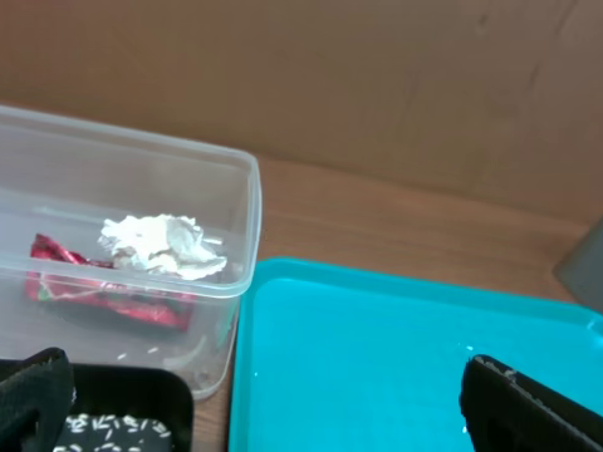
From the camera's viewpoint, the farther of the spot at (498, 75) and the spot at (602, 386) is the spot at (498, 75).
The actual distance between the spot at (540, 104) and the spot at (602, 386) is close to 38.0 centimetres.
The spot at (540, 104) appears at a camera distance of 59.7 centimetres.
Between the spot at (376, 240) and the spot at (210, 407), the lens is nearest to the spot at (210, 407).
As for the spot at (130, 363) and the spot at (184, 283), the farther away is the spot at (130, 363).
